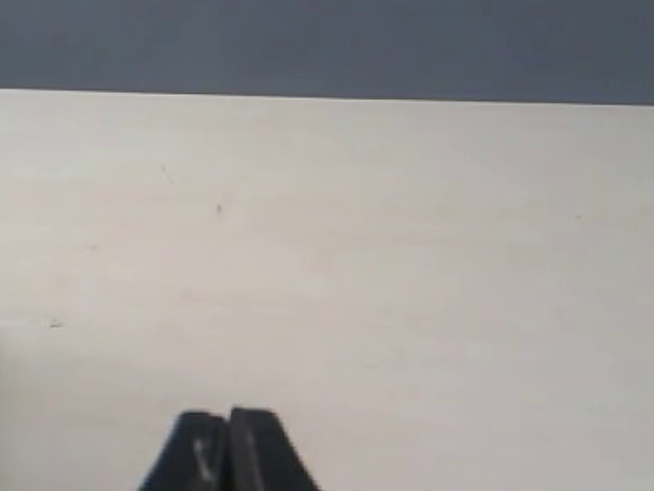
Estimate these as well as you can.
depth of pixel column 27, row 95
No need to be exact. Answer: Approximately 609 millimetres.
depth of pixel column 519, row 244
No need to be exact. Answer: Approximately 469 millimetres.
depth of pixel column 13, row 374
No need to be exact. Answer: Approximately 368 millimetres.
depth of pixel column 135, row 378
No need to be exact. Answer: Approximately 369 millimetres.
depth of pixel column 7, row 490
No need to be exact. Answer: Approximately 316 millimetres.
